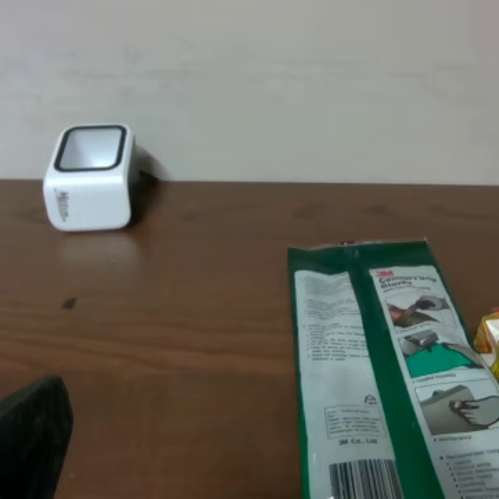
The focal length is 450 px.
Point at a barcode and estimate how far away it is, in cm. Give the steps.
Pixel: (363, 478)
Edge pixels: (330, 478), (397, 478)
Size in pixels = 397 - 330 = 67 px
Actual size ≈ 3.5 cm
Depth = focal length * actual size / size in pixels = 450 * 3.5 / 67 = 23.5 cm
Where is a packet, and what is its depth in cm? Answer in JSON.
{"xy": [412, 435], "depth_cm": 26.1}
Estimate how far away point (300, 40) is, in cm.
53.0
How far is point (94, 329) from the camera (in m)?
0.365
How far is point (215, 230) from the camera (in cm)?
50.5
